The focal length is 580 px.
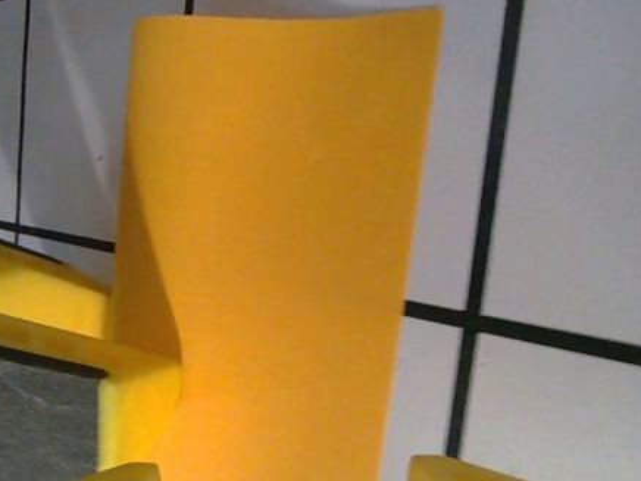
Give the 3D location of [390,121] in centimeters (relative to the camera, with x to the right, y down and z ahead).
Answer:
(1.6, -2.8, 14.2)

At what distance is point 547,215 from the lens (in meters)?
0.122

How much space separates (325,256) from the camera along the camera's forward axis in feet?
0.495

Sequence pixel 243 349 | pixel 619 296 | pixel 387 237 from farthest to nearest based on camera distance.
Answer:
pixel 243 349 > pixel 387 237 > pixel 619 296

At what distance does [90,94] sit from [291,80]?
0.308 feet

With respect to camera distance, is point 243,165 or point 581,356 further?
point 243,165

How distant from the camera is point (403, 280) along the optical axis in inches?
5.47

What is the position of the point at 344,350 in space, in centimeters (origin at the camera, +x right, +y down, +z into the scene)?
(0.6, 2.8, 14.7)

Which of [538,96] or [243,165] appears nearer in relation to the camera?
[538,96]

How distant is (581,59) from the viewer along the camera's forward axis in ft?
0.390

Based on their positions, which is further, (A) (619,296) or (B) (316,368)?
(B) (316,368)

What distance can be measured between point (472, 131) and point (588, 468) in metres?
0.073

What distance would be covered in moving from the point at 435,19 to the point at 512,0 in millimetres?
17

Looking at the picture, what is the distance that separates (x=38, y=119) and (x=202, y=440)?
0.148 metres

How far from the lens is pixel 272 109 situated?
0.528 ft

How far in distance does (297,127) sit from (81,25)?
0.369ft

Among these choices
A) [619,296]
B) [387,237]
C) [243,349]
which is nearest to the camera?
[619,296]

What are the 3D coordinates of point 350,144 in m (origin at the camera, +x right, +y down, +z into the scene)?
(0.007, -0.024, 0.147)

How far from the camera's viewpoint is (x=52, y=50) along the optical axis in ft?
0.738

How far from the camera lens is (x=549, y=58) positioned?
0.401ft

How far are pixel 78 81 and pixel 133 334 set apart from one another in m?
0.101

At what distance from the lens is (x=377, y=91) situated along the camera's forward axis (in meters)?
0.143

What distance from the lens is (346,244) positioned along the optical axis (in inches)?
5.82
